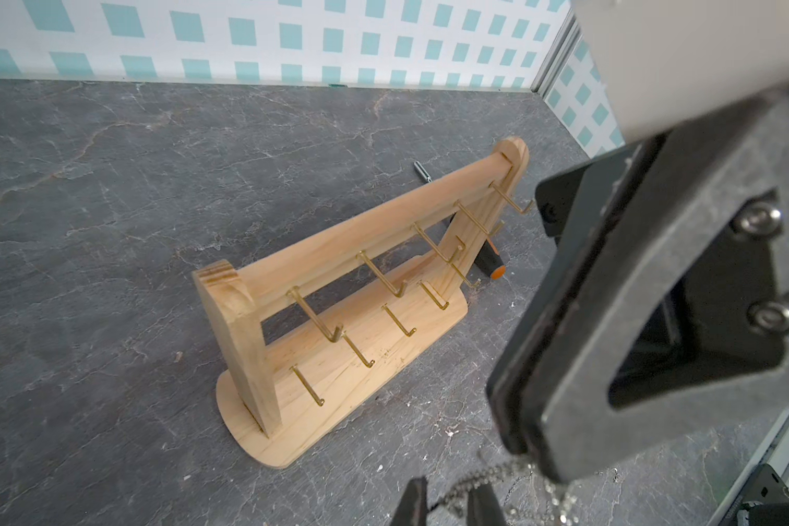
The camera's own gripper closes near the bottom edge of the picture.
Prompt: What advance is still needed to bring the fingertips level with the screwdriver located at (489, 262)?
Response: Around 34.2 cm to go.

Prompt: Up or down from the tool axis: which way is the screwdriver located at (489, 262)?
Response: The gripper should go down.

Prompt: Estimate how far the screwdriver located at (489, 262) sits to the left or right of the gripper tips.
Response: 5.3 cm to the right or so.

